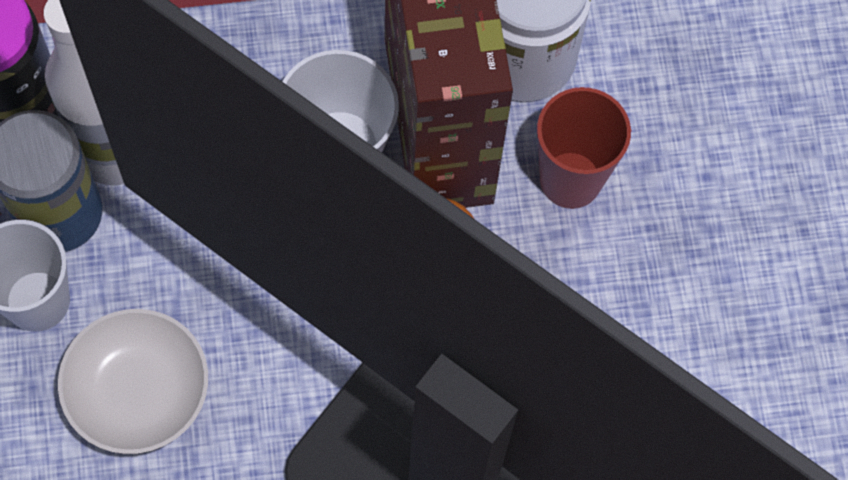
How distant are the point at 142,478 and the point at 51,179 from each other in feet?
0.74

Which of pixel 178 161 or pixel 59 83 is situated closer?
pixel 178 161

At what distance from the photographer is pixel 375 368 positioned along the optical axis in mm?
1211

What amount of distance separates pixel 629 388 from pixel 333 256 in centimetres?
22.9

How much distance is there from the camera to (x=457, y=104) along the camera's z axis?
3.964 feet

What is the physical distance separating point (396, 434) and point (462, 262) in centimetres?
43.8

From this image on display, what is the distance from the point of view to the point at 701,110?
142.8cm

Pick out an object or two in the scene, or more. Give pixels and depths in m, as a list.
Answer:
- bowl (133,381): 1.340 m

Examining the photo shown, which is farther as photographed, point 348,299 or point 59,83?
point 59,83

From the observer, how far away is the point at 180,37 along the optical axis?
0.91 metres

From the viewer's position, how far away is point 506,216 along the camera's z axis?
1.39 meters

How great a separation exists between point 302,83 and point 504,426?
1.331ft

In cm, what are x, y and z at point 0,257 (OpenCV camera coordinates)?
(-30.5, 1.3, 132.4)

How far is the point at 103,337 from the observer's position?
4.398 ft

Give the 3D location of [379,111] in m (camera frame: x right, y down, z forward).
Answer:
(-0.033, -0.097, 1.381)

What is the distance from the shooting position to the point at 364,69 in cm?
135.8

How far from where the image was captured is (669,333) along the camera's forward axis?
136.6 centimetres

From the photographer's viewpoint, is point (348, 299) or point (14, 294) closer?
point (348, 299)
